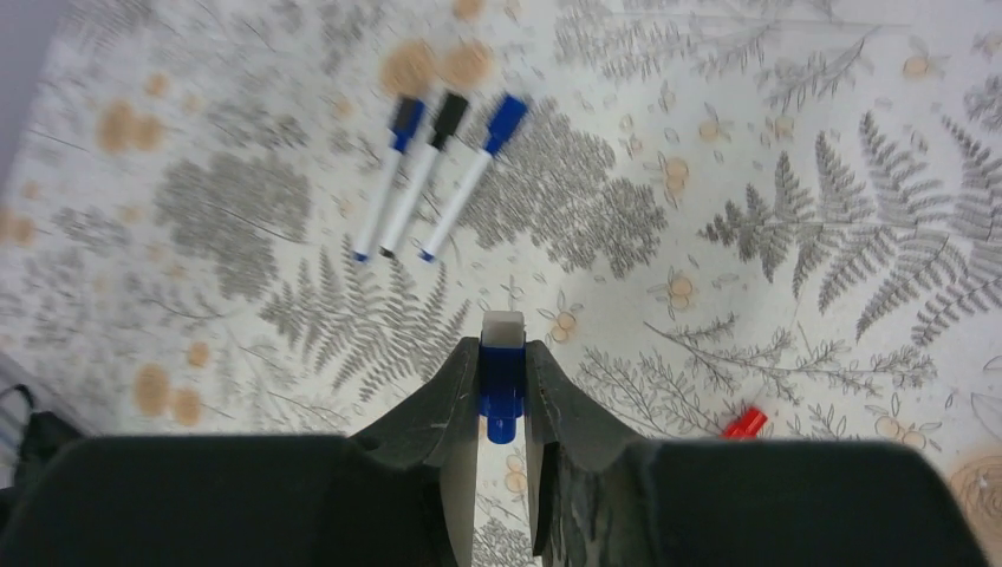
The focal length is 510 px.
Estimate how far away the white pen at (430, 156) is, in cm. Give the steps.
Physical span ≈ 10.3 cm
Edge pixels: (384, 255), (459, 96)
Span in pixels = √((459 − 384)² + (255 − 96)²) = 176 px
Distance from the camera = focal length × physical span ÷ span in pixels = 510 × 10.3 ÷ 176 = 29.8 cm
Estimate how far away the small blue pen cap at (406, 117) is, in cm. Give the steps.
Physical span ≈ 3.1 cm
Edge pixels: (395, 149), (414, 99)
Span in pixels = √((414 − 395)² + (149 − 99)²) = 53 px
Distance from the camera = focal length × physical span ÷ span in pixels = 510 × 3.1 ÷ 53 = 29.8 cm
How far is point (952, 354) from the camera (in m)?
0.213
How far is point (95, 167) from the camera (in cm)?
42.4
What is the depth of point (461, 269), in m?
0.297
